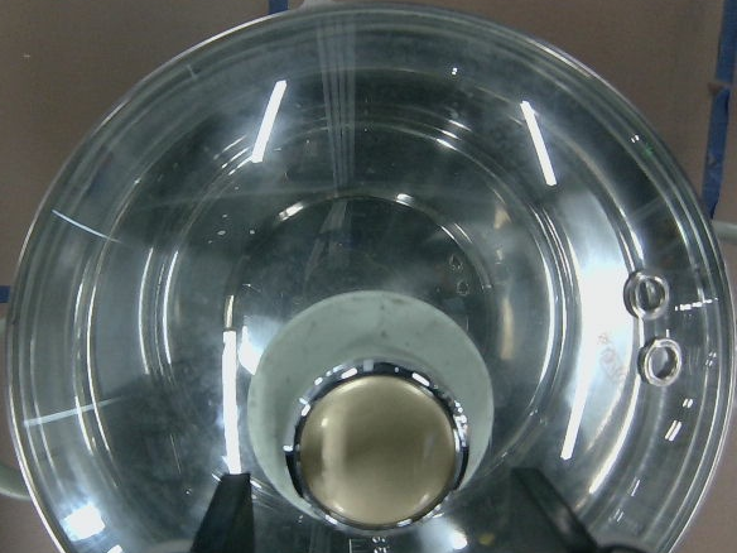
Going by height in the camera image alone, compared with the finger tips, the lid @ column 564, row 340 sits higher.
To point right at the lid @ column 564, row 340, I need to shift 3.2 in right and 1.1 in up.
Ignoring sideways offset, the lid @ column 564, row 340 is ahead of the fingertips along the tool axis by 3.3 in.
